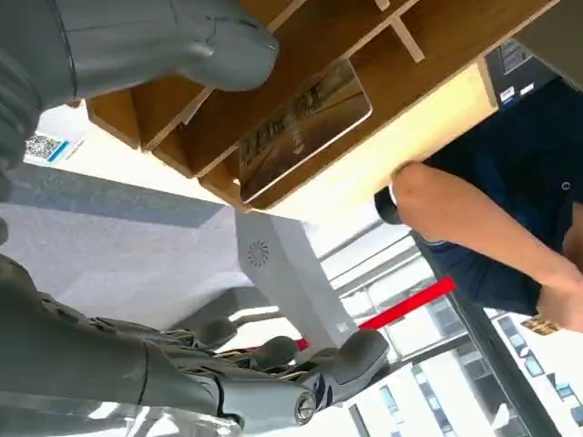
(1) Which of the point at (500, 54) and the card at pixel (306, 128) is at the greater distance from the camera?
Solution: point at (500, 54)
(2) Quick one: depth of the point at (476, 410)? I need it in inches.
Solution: 119.9
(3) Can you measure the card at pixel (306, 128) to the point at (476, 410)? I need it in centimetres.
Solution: 356.3
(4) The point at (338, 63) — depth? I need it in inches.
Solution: 5.9
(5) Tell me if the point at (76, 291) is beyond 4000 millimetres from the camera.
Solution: No
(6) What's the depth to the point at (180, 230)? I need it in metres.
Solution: 2.224
